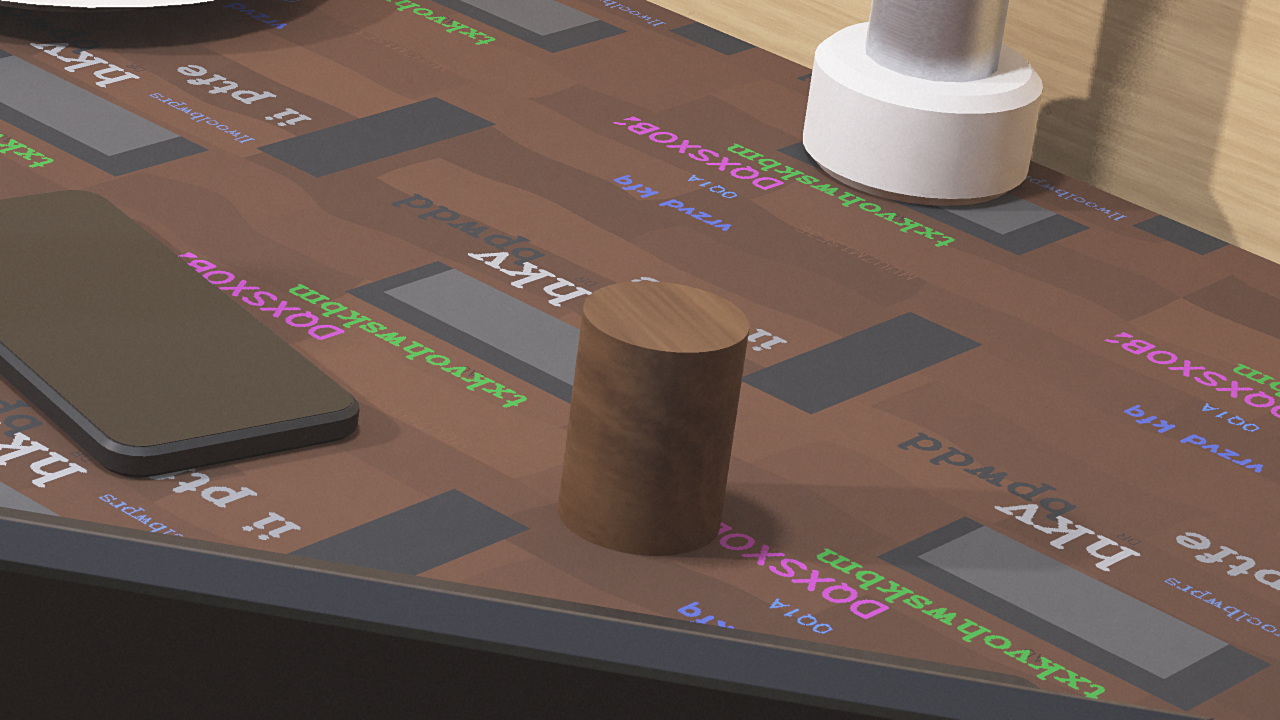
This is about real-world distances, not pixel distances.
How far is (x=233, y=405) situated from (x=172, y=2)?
0.258 m

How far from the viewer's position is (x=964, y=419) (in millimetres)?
1050

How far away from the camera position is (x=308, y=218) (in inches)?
43.97

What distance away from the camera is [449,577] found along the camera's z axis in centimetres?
93.7

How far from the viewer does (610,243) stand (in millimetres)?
1127

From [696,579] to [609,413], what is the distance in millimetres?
45

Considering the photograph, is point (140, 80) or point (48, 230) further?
point (140, 80)

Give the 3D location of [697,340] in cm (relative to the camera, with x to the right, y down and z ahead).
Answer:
(1.4, -0.5, 94.4)

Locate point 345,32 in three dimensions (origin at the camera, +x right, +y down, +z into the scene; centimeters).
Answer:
(-9.2, -10.2, 125.2)

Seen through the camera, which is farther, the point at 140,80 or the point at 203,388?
the point at 140,80

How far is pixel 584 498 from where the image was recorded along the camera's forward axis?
0.959 meters

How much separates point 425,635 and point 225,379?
486mm

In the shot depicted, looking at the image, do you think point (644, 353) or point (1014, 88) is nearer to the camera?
point (644, 353)

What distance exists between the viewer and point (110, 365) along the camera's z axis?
0.998 metres

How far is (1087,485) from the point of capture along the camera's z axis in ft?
3.358

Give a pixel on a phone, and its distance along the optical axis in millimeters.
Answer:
(146, 347), 1010 millimeters

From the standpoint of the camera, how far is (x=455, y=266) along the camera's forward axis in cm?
109.9

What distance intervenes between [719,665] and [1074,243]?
2.179ft
